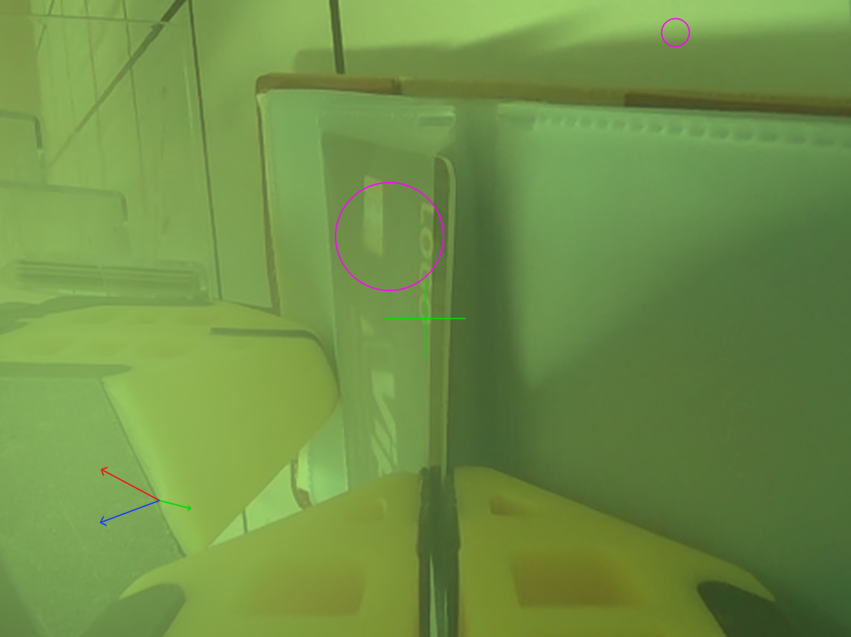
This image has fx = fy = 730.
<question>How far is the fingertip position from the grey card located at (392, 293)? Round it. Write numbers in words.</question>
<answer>three centimetres</answer>
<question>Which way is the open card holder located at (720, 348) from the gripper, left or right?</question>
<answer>right</answer>
